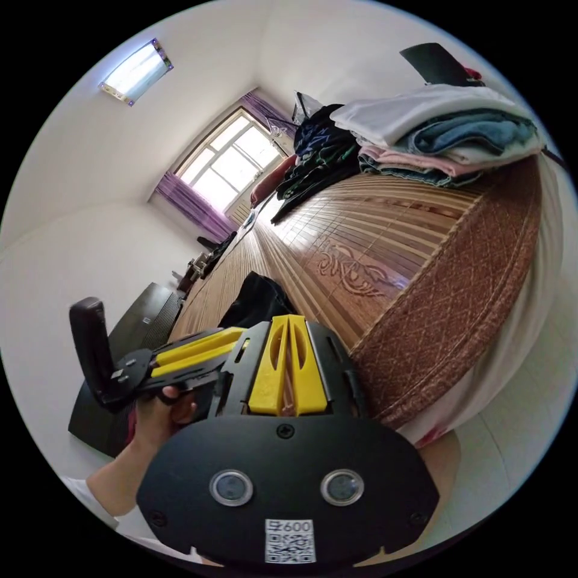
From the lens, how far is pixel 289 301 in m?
0.329

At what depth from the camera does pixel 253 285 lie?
1.483ft
